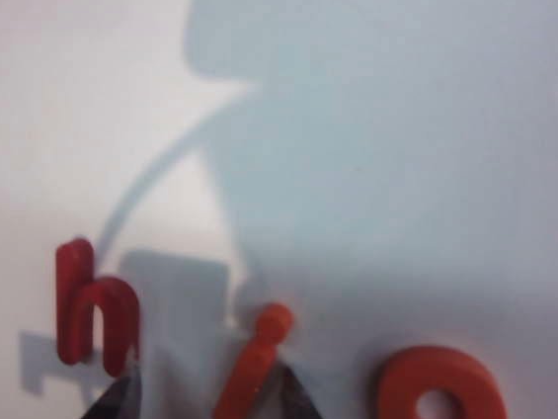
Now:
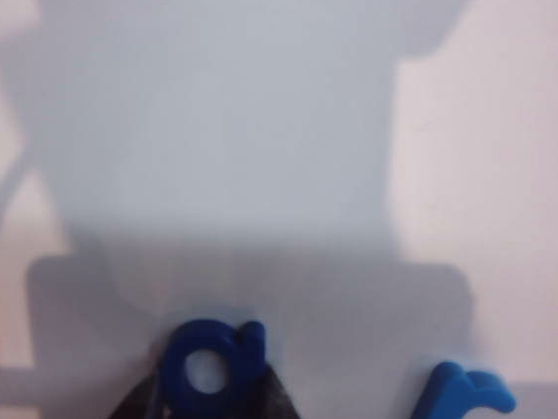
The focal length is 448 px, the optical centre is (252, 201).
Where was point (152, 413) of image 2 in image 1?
on the gripper
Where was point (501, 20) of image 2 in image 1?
out of view
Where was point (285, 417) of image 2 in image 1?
on the gripper
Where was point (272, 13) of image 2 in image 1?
out of view
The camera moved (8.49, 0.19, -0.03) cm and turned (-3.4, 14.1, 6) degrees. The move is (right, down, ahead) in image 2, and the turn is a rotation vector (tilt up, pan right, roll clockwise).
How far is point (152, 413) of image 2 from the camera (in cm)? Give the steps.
In image 1: it moves with the camera, so can't triangulate
Depth ≈ 8.5 cm
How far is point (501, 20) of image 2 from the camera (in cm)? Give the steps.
In image 1: out of view, so can't triangulate
Depth ≈ 8.1 cm
